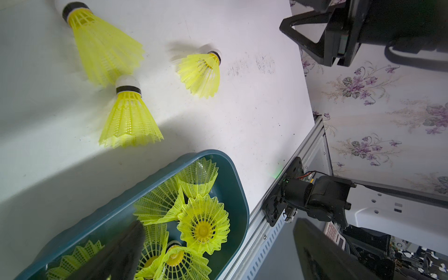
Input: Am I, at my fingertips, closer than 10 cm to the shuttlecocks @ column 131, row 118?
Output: Nope
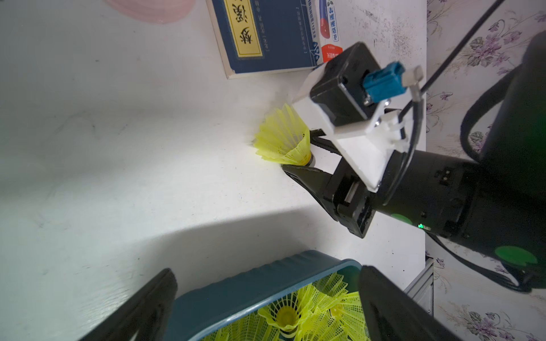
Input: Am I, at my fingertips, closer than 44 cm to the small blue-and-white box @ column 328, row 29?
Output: Yep
